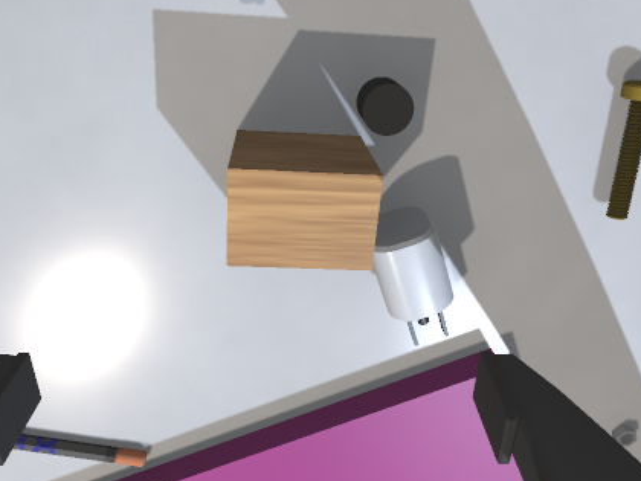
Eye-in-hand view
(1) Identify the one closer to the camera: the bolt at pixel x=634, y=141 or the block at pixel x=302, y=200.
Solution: I'd say the block.
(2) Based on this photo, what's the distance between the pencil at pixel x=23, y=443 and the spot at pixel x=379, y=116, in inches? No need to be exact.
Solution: About 9 inches, straight-line.
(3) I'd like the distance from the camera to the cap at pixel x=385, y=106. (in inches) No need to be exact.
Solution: Close to 8 inches.
